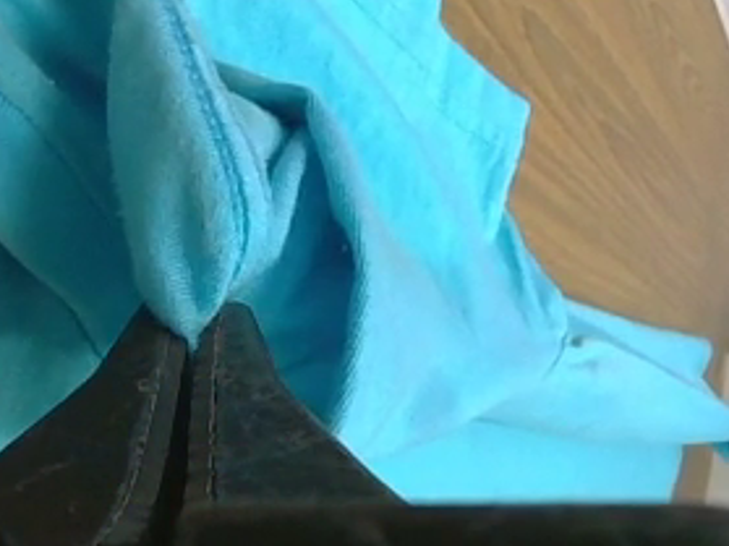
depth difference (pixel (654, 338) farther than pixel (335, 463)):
47.3 cm
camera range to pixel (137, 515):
7.3 cm
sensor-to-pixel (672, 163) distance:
57.8 cm
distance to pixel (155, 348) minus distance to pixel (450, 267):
-14.0 cm
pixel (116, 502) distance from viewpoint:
7.6 cm
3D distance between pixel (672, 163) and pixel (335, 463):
52.5 cm
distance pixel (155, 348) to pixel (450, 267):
14.7 cm
